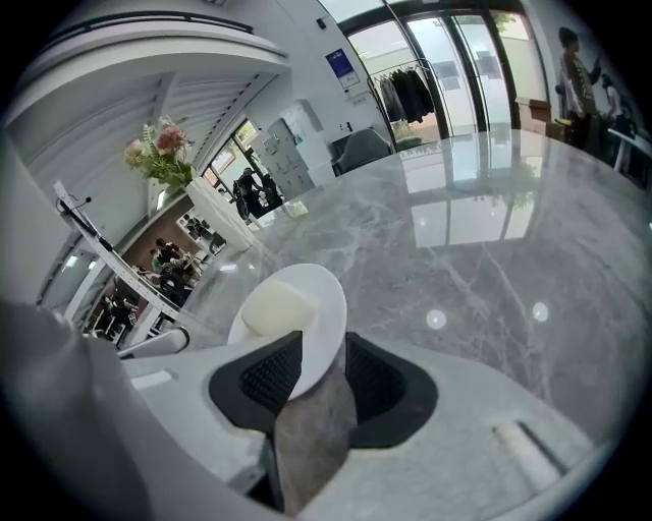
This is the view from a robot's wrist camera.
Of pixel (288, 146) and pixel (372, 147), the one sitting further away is pixel (288, 146).
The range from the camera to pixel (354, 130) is 2.21 m.
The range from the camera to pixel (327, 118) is 2.17 m.
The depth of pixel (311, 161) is 2.50 m.
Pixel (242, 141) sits 3.24 m from the camera.
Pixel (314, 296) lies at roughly 0.16 m from the camera.
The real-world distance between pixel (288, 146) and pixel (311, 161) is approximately 0.53 m.
